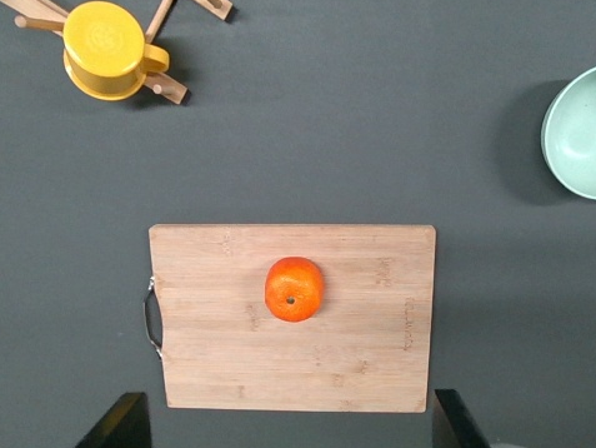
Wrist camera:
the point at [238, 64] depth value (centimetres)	53
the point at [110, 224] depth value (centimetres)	59
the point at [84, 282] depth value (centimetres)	60
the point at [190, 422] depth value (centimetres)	64
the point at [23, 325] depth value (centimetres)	63
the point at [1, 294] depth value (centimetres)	62
